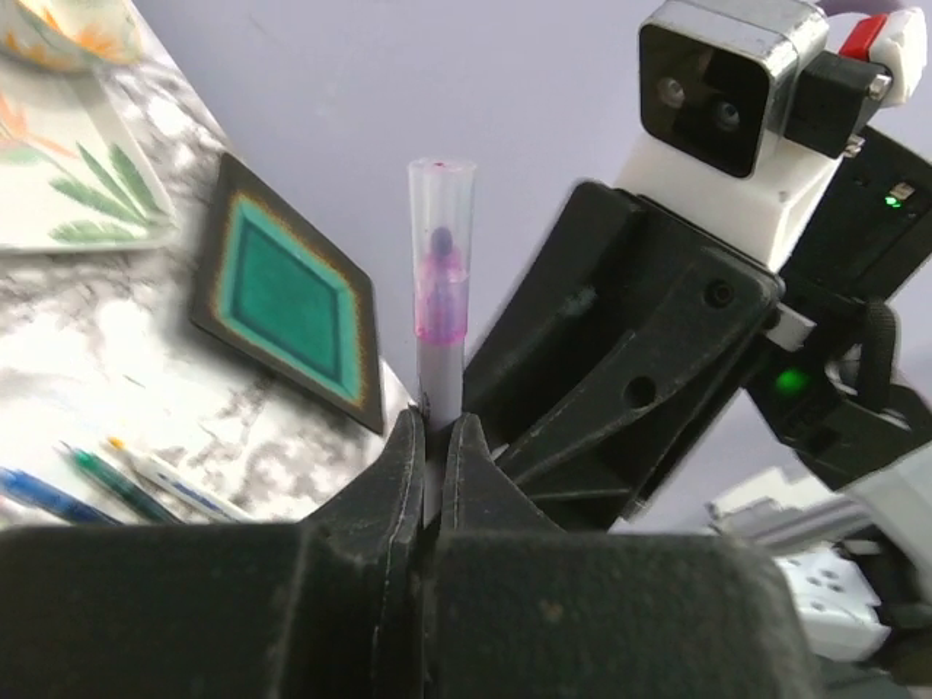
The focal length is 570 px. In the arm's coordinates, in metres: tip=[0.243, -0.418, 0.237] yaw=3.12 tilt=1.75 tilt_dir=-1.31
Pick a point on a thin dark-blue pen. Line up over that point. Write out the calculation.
Thin dark-blue pen: at (21, 487)
Spot straight below the gripper: left of the picture
Offset right in the picture: about -0.037 m (measured parallel to the ground, though from here the point appears right of the landing spot)
Offset up in the picture: about 0.067 m
Picture right, in the arm's axes = (cos(yaw), sin(yaw)) = (cos(3.12), sin(3.12)) = (-1.000, 0.022)
Picture up, in the arm's axes = (-sin(yaw), cos(yaw)) = (-0.022, -1.000)
Move = offset right * picture right + offset up * picture up = -0.037 * (-1.000, 0.022) + 0.067 * (-0.022, -1.000) = (0.036, -0.068) m
Goal = tip + move = (0.243, -0.418) + (0.036, -0.068) = (0.279, -0.486) m
Length of the move = sqrt(0.036^2 + (-0.068)^2) = 0.077 m
Lined up before the move (within 0.02 m)? 0.077 >= 0.02, so no
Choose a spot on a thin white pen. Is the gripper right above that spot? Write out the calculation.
Thin white pen: at (441, 356)
Spot straight below the gripper: left of the picture
Offset right in the picture: about -0.025 m (measured parallel to the ground, though from here the point appears right of the landing spot)
Offset up in the picture: about -0.016 m
Picture right, in the arm's axes = (cos(yaw), sin(yaw)) = (cos(3.12), sin(3.12)) = (-1.000, 0.022)
Picture up, in the arm's axes = (-sin(yaw), cos(yaw)) = (-0.022, -1.000)
Move = offset right * picture right + offset up * picture up = -0.025 * (-1.000, 0.022) + (-0.016) * (-0.022, -1.000) = (0.025, 0.015) m
Goal = tip + move = (0.243, -0.418) + (0.025, 0.015) = (0.268, -0.403) m
Length of the move = sqrt(0.025^2 + 0.015^2) = 0.029 m
Lined up (within 0.02 m)? 0.029 >= 0.02, so no
